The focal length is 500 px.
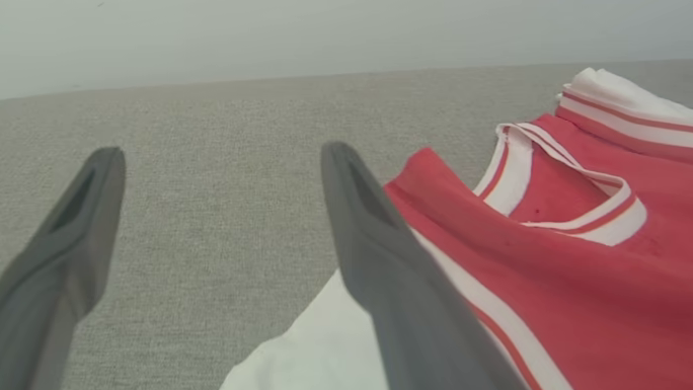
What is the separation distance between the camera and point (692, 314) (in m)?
0.222

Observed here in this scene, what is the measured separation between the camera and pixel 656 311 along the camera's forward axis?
226mm

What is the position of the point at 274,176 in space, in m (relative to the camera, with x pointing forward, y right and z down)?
(0.319, -0.046, -0.012)

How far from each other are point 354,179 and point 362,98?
0.331 m

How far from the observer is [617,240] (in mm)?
261

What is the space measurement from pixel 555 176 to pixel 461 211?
0.350 feet

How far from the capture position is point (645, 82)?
44.8cm

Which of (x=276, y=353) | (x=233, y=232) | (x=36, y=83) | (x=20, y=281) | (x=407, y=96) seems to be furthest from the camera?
(x=36, y=83)

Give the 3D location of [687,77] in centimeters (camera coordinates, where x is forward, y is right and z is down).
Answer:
(45.8, 28.4, -10.0)

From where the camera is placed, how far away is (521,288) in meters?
0.237

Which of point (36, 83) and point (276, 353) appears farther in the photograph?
point (36, 83)

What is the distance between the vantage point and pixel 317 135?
1.187 ft

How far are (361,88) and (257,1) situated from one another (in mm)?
229

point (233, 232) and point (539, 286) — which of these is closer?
point (539, 286)

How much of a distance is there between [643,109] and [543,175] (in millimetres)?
78

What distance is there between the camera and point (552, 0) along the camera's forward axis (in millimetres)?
621

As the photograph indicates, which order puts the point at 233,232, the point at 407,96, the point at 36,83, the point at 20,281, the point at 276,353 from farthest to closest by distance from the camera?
the point at 36,83 > the point at 407,96 > the point at 233,232 > the point at 276,353 > the point at 20,281

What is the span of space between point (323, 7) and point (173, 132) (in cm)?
30.4

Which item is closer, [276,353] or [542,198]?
[276,353]

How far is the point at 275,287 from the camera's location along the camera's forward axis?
25.1 centimetres

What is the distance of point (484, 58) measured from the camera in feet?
2.145

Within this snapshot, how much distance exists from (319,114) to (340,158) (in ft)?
0.979

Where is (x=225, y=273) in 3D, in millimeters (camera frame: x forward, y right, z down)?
(256, -62, 40)
